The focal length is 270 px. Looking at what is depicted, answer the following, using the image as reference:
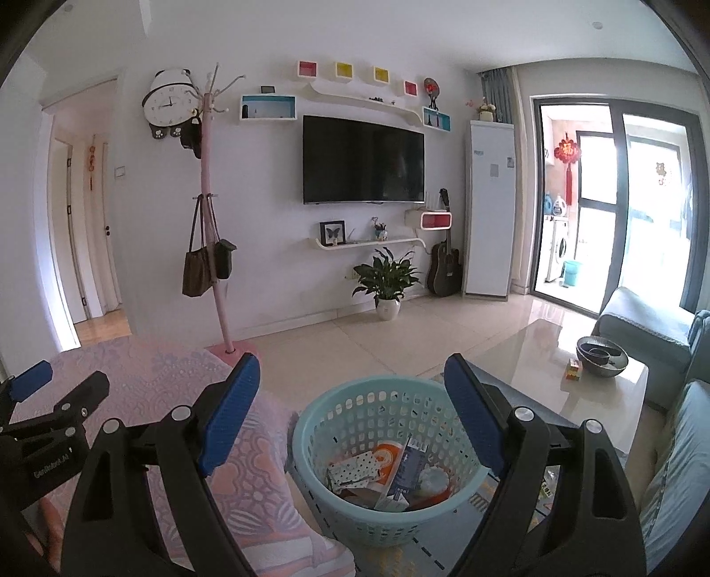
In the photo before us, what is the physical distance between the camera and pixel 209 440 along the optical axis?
0.208ft

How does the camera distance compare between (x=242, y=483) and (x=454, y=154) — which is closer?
(x=242, y=483)

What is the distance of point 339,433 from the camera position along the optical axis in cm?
42.0

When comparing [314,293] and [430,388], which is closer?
[430,388]

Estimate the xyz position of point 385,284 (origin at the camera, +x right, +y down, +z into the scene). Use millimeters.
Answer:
(228, -33, 1990)

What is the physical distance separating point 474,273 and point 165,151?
106.34 inches

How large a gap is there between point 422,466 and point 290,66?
2.168 meters

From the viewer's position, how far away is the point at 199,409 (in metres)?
0.073

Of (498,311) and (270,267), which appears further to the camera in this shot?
(498,311)

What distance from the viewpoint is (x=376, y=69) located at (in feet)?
5.442

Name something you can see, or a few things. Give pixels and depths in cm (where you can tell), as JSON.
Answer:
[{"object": "grey sofa", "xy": [644, 324]}, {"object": "dark bowl", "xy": [601, 355]}, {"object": "small coloured cube", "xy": [573, 369], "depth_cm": 69.6}, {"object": "glass coffee table", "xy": [546, 355]}, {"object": "trash", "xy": [391, 471]}, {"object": "mint-green basket", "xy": [320, 426], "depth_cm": 37.6}]

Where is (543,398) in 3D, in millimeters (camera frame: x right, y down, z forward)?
(591, 342, 652)

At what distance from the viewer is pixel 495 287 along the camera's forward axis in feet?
7.976

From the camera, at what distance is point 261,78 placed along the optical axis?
4.397 ft

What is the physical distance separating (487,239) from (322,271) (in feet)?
5.054

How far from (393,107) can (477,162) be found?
0.910 meters

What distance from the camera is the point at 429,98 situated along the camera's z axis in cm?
200.5

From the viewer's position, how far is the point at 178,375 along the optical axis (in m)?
0.297
